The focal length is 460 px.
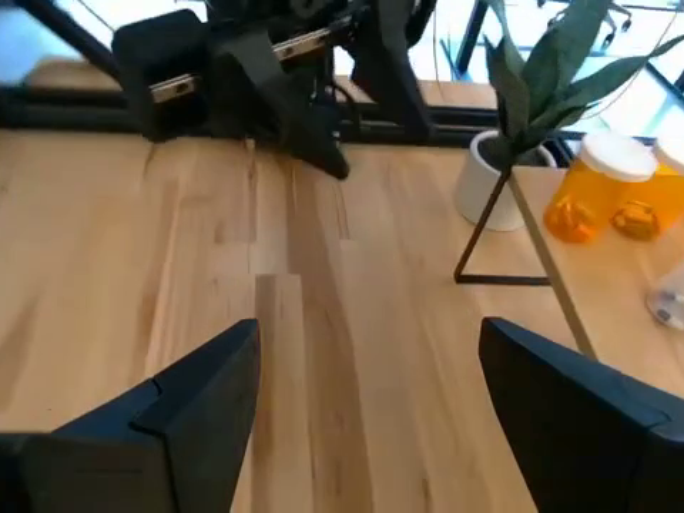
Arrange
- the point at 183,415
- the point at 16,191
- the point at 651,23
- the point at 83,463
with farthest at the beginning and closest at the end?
1. the point at 651,23
2. the point at 16,191
3. the point at 183,415
4. the point at 83,463

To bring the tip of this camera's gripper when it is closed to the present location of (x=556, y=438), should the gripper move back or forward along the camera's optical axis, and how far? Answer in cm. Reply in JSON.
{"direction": "back", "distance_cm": 3.2}

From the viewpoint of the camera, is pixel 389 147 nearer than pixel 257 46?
No

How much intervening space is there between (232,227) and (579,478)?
1.469ft

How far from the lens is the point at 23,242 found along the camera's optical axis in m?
0.438

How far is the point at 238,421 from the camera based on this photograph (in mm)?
87

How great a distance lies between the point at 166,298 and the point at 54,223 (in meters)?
0.155

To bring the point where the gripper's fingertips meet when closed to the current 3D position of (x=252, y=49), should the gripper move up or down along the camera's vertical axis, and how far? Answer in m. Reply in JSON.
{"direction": "up", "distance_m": 0.113}

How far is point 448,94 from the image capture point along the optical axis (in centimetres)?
72.0

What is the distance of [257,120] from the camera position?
0.764 ft

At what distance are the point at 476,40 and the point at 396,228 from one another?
2.318 metres

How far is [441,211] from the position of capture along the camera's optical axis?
0.548 m

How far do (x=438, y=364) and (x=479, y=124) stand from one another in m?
0.405

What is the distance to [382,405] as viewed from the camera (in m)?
0.380

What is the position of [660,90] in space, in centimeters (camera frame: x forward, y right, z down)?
(280.3, 192.6, -100.5)

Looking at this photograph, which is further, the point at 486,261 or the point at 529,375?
the point at 486,261

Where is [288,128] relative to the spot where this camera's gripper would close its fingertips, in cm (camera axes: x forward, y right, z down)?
(11.3, -3.4, -8.0)

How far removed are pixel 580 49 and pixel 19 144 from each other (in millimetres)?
615

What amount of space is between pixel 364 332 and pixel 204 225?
20.3 cm

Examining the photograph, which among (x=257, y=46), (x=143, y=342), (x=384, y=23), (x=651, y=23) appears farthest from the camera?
(x=651, y=23)

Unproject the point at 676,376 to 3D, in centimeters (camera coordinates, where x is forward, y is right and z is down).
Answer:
(26.0, 18.7, 6.8)

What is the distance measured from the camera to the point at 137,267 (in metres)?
0.438

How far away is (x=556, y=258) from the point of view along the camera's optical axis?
31.1cm

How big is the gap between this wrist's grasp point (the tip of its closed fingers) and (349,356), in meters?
0.304

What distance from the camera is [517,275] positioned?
49.6 centimetres

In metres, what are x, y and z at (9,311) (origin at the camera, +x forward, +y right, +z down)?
(0.389, -0.287, 0.047)
